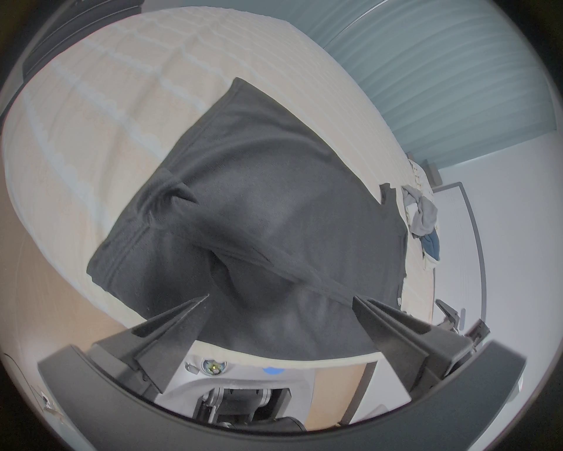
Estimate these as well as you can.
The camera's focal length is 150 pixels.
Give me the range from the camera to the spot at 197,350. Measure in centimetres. 9.8
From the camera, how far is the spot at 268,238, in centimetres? 14.6
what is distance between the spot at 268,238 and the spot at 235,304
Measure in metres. 0.066
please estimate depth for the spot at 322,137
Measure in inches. 10.3
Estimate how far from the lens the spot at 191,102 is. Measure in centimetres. 13.2
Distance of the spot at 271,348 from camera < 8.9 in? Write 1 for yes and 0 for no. 1
